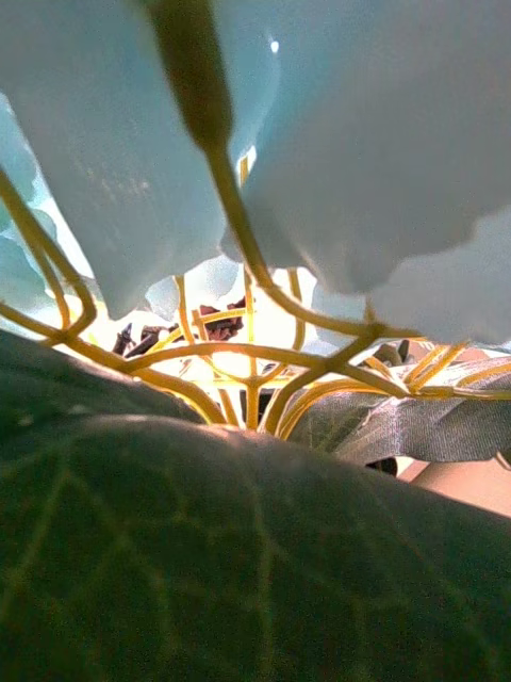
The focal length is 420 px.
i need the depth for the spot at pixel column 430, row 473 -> approximately 59.8 cm
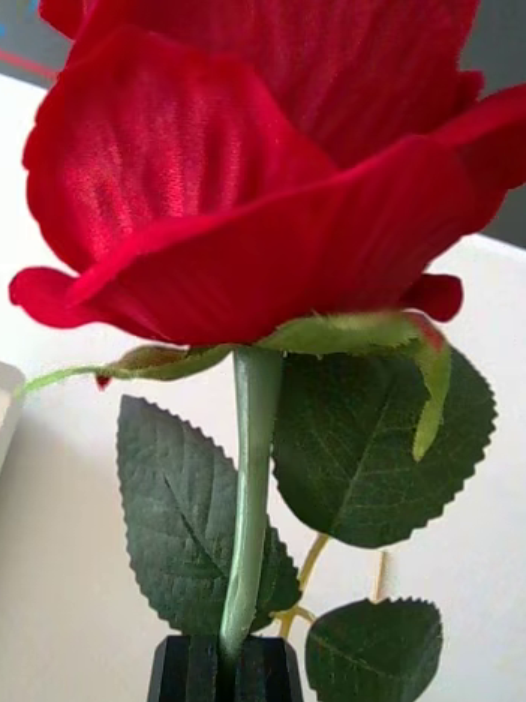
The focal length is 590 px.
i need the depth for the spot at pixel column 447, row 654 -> approximately 47.5 cm
